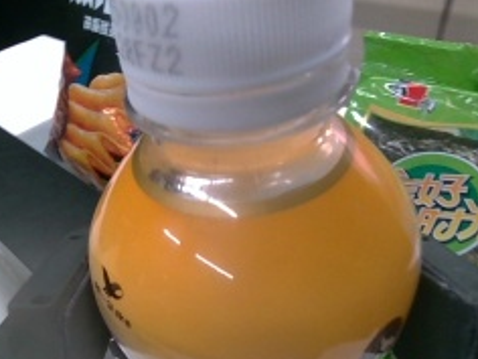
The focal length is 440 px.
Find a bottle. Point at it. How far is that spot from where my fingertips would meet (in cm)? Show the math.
Where the fingertips would meet: at (238, 252), depth ≈ 11.2 cm
Bottle: at (254, 244), depth ≈ 6.1 cm
Ahead = object depth - fingertip depth = 6.1 - 11.2 = -5.1 cm
Right of the fingertips ≈ -0.2 cm
Down from the fingertips ≈ -0.4 cm
Straight-line distance = √(ahead² + right² + down²) = √((-5.1)² + (-0.2)² + (-0.4)²) = 5.1 cm
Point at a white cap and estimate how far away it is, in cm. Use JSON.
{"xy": [231, 49], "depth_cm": 5.0}
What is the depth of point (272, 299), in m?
0.061
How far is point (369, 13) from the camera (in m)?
1.253
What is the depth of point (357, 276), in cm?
6.4
